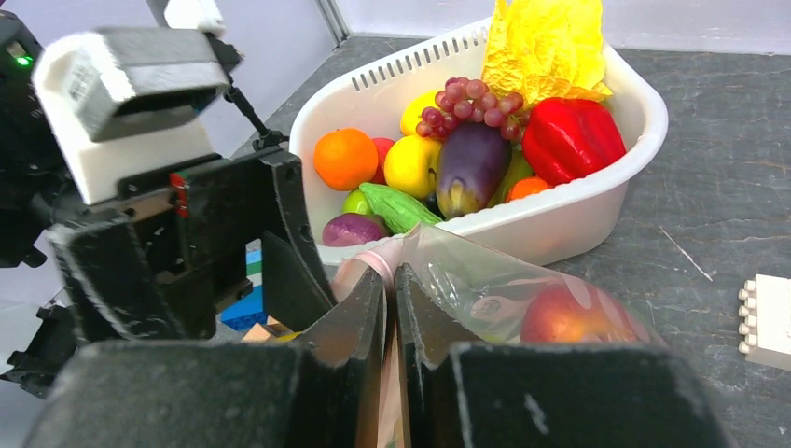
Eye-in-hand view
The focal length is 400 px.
Input: What lateral direction should the gripper take to retreat from the white basket @ (x=570, y=219)?
Output: Left.
Input: If you had to move the red pepper by hand to line it up with the gripper, which sideways direction in the image would you move it?
Output: Left.
Input: Is the eggplant to the left of the robot's fingers?
Output: No.
Input: With respect to the image's vertical axis, is the red pepper displaced down or up from the white basket @ (x=570, y=219)?
Output: Up.
